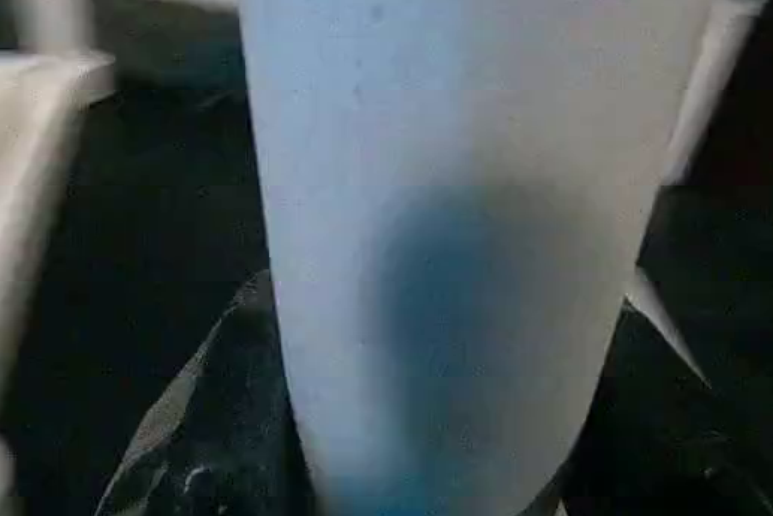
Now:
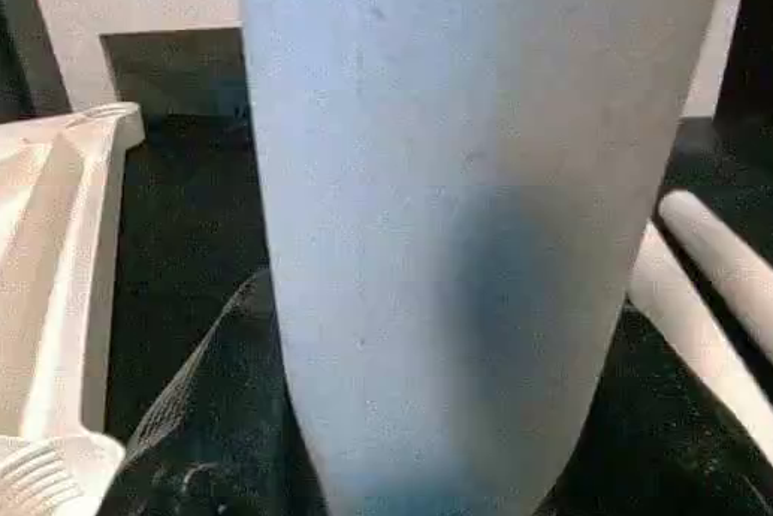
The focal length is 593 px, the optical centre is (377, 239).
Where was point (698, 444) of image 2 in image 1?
on the gripper
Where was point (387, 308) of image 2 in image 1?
moved
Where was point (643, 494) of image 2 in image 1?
on the gripper
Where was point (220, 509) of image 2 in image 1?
on the gripper
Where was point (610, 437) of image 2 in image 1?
on the gripper
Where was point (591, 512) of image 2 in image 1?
on the gripper
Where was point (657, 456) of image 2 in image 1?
on the gripper
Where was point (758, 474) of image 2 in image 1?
on the gripper
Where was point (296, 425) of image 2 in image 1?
on the gripper
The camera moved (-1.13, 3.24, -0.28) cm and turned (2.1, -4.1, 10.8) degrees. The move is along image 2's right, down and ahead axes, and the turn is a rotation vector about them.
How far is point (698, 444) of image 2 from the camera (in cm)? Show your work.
In image 1: it moves with the camera, so can't triangulate
Estimated depth ≈ 6.1 cm
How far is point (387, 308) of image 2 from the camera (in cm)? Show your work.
In image 1: it moved, so can't triangulate
Estimated depth ≈ 5.6 cm
